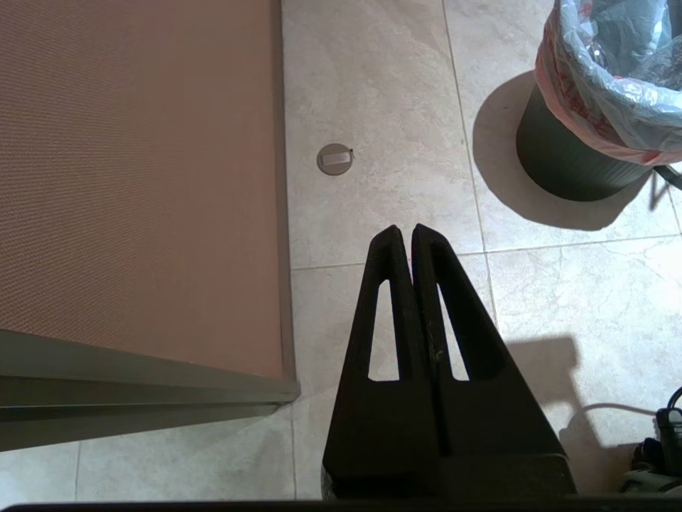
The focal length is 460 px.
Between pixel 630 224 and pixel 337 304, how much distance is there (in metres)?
0.478

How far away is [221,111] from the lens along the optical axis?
1.461 feet

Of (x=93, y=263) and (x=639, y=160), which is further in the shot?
(x=639, y=160)

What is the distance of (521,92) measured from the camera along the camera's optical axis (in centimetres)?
81.4

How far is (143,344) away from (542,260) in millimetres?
608

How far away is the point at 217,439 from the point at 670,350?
65.9cm

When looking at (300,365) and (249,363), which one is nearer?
(249,363)

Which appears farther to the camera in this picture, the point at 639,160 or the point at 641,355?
the point at 641,355

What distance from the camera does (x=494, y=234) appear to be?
719 millimetres

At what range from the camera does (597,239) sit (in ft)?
2.308

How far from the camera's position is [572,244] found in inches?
27.70

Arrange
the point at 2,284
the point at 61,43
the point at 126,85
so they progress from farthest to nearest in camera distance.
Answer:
the point at 126,85
the point at 61,43
the point at 2,284

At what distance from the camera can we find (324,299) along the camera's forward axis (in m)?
0.694

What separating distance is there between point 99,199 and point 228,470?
527 millimetres

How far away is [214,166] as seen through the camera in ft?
1.336

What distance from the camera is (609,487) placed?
605 mm

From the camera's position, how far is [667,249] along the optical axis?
689mm

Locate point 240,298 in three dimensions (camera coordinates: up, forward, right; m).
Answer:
(-0.040, 0.445, -0.095)

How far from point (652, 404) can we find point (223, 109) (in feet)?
2.202

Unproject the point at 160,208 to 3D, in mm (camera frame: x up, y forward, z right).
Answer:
(30, 295, -112)

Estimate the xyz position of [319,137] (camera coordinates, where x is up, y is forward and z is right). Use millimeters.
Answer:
(202, 800, -37)

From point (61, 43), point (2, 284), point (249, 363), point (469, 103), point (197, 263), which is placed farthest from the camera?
point (469, 103)

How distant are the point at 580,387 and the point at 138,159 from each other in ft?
2.056
